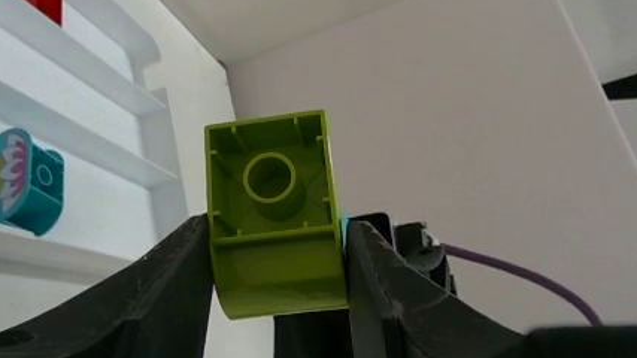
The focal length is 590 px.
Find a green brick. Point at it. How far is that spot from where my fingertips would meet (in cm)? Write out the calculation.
Where the fingertips would meet: at (288, 231), depth ≈ 14.9 cm
Green brick: at (273, 215), depth ≈ 14.6 cm
Ahead = object depth − fingertip depth = 14.6 − 14.9 = -0.3 cm
Right of the fingertips ≈ -0.4 cm
Down from the fingertips ≈ -0.4 cm
Straight-line distance = √(ahead² + right² + down²) = √((-0.3)² + (-0.4)² + (-0.4)²) = 0.6 cm
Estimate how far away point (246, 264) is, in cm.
13.8
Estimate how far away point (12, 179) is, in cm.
34.0
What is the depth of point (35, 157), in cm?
35.4
